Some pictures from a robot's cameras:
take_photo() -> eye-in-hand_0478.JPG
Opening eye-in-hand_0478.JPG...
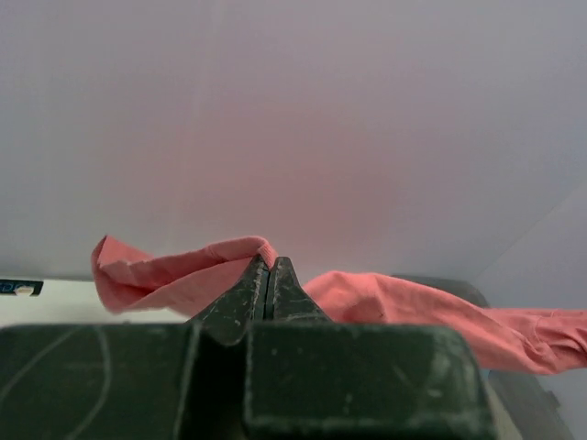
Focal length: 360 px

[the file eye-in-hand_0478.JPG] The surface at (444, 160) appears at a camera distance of 669 mm.
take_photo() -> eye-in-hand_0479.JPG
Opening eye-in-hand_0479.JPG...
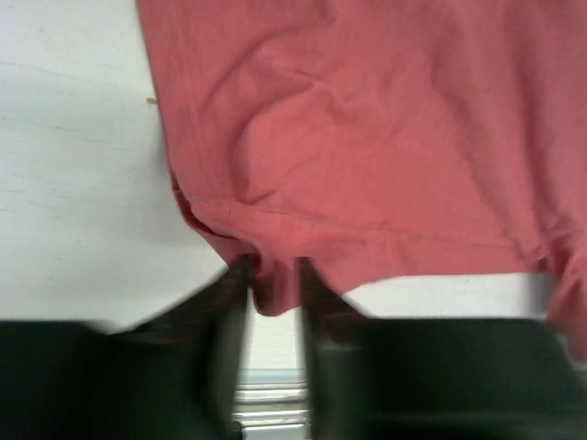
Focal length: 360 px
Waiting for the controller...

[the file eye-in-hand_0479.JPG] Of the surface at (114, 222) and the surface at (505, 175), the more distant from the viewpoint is the surface at (505, 175).
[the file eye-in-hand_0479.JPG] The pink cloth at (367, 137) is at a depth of 269 mm.
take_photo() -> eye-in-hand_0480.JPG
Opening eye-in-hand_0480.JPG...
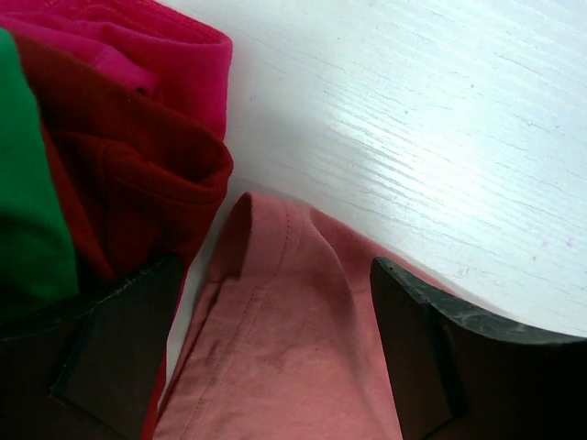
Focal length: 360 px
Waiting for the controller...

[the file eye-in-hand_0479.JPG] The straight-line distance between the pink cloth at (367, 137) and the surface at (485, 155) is 112 mm.
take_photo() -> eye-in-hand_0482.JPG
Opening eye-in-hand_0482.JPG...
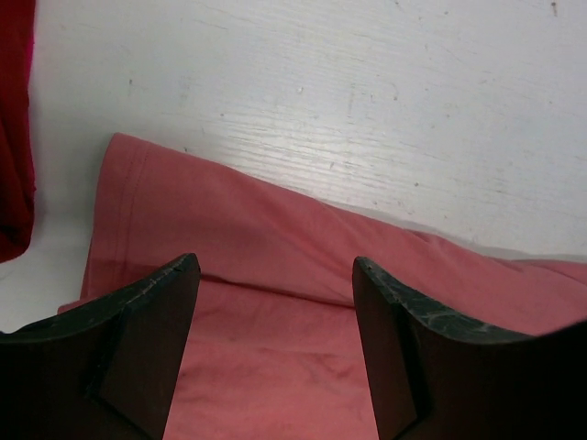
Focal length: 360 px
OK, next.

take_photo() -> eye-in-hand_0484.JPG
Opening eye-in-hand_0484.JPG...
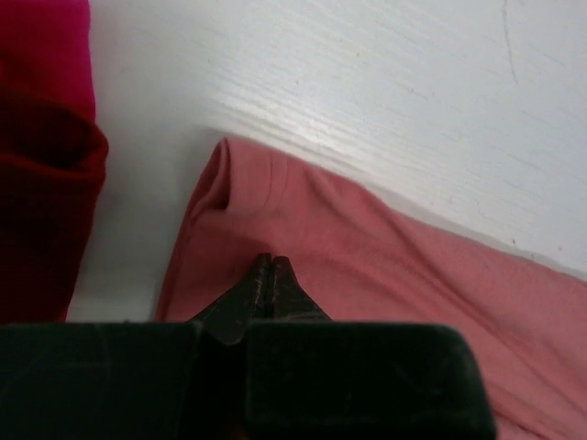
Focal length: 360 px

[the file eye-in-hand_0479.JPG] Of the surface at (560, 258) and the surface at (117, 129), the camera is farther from the surface at (560, 258).
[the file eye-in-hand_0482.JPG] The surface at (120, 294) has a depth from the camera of 100 mm.
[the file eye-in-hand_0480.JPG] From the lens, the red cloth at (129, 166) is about 108 mm away.
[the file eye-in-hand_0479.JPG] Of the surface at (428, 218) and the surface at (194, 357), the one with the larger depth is the surface at (428, 218).
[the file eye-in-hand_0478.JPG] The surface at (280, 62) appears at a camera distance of 481 mm.
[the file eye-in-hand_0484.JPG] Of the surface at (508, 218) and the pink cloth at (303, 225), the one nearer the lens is the pink cloth at (303, 225).
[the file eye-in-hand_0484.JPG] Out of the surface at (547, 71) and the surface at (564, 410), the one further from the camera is the surface at (564, 410).
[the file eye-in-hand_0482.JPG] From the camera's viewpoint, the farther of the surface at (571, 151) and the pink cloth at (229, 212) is the surface at (571, 151).
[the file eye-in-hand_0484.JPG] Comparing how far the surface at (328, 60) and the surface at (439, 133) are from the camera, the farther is the surface at (439, 133).
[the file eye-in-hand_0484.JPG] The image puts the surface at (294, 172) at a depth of 131 mm.
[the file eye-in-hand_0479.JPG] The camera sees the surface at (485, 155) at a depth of 301 mm.
